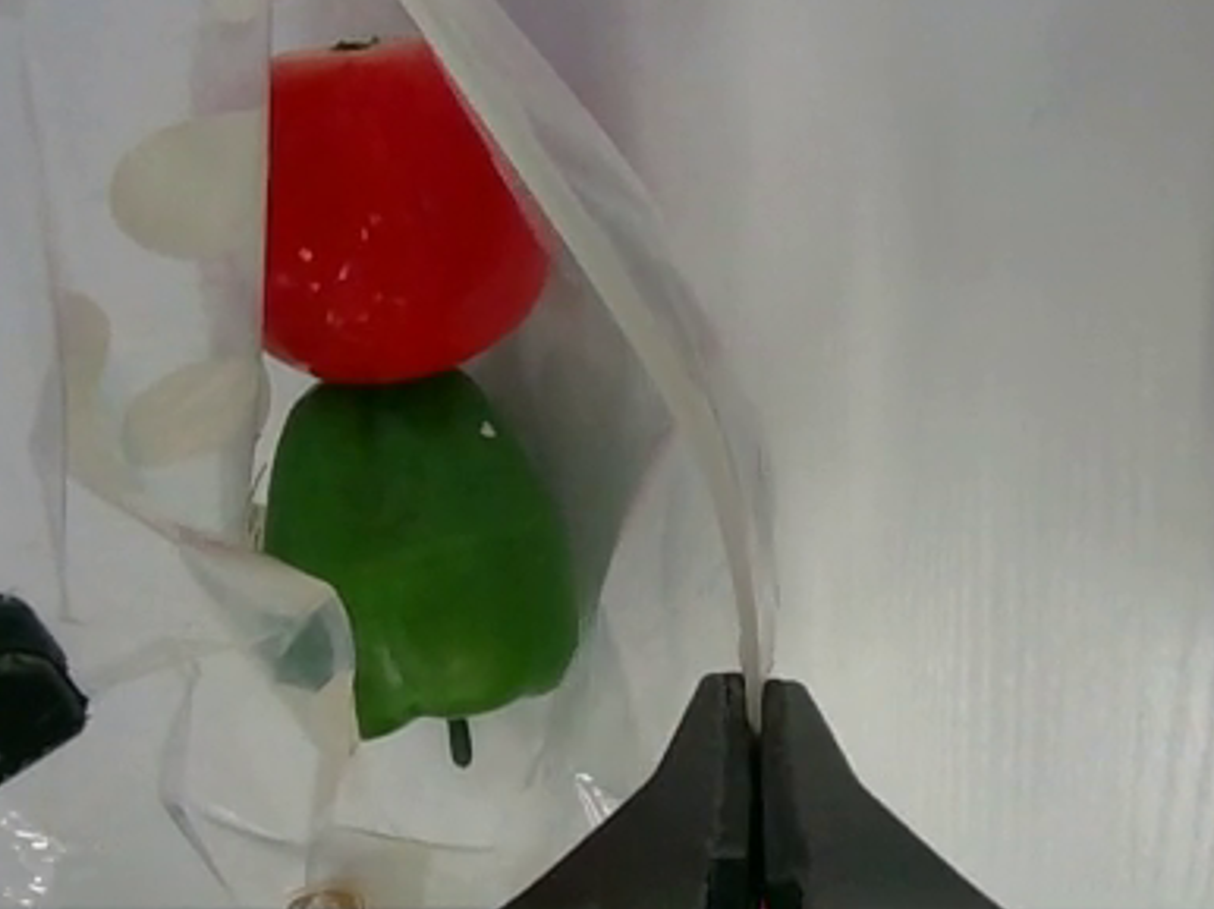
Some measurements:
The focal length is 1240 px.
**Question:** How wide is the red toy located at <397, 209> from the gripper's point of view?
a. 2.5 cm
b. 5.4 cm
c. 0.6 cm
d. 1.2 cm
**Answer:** b

